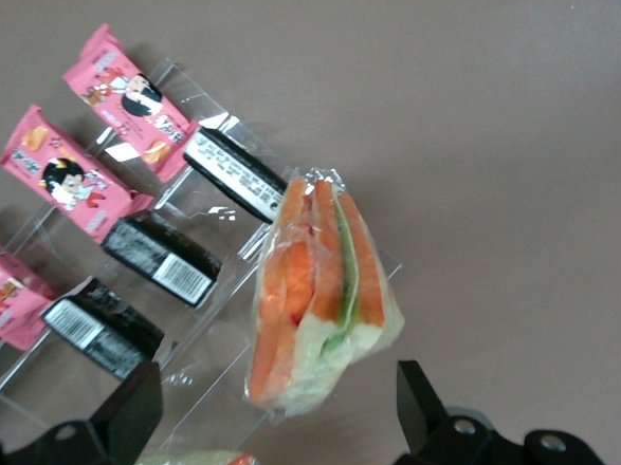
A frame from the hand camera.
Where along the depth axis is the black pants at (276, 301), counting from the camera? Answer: I'd need a view that shows the black pants, and this one doesn't.
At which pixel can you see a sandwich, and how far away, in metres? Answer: (322, 290), 0.167 m
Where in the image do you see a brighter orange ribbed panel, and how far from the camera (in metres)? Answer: I can't tell, because I don't see any brighter orange ribbed panel.
